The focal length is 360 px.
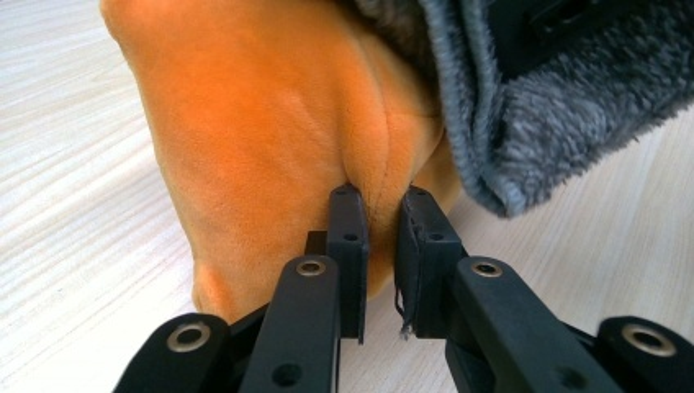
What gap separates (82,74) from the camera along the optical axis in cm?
25.2

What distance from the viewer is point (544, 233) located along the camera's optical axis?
0.624 feet

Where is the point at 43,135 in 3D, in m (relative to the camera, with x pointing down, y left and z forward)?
(-0.037, 0.180, 0.209)

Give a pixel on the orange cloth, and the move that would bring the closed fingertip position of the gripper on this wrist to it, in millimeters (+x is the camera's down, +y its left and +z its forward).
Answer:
[270,123], offset (-27, 30, -19)

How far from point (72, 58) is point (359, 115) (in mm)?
284

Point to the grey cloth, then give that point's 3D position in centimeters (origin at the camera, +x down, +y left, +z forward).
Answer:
(565, 105), at (-2.4, -5.8, 9.4)

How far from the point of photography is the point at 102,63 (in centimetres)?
26.2

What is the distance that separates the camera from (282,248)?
0.103m

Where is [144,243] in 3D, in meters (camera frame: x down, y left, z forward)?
(0.022, 0.096, 0.168)

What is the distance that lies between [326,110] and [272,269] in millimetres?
49

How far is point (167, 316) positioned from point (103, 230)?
2.38 inches

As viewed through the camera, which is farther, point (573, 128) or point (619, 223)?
point (619, 223)

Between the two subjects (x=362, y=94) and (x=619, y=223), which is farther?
(x=619, y=223)

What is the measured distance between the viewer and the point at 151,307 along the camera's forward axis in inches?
5.85

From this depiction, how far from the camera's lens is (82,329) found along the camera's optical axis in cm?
14.1

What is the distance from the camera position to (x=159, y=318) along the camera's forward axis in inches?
5.74

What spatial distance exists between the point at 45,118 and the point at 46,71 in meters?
0.058

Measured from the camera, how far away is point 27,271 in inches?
6.08

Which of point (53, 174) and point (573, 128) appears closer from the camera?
point (573, 128)
